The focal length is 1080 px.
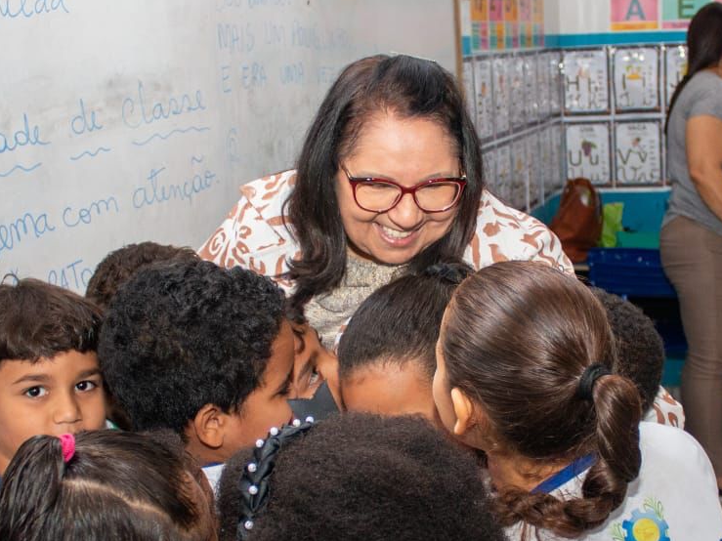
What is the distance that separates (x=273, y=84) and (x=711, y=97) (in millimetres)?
1733

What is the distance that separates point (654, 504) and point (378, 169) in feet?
2.07

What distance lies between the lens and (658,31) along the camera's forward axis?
4.71 m

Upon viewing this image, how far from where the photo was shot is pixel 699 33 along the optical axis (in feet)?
12.1

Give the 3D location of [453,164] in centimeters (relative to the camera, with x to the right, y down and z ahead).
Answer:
(13, -15, 156)

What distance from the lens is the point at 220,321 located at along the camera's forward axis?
1.35 metres

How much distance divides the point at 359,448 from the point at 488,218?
2.47 feet

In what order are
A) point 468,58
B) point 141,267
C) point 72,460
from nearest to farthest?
point 72,460 → point 141,267 → point 468,58

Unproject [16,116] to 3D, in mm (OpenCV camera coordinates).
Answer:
(-508, -226, 1638)

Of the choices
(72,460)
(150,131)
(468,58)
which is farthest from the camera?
(468,58)

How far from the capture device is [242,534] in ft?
3.34

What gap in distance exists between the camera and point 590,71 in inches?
190

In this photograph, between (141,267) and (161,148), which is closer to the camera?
(141,267)

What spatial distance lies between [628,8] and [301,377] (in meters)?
3.76

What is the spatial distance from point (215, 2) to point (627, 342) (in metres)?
1.17

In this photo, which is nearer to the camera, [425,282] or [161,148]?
[425,282]

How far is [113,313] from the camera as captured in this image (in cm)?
139

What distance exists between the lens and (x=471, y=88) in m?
3.72

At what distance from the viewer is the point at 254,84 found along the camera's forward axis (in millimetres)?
2412

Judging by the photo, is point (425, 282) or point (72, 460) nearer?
point (72, 460)

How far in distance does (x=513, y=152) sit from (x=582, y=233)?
0.57 m

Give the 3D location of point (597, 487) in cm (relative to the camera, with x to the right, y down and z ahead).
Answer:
(23, 22, 105)

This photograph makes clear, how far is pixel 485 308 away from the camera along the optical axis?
3.68 ft
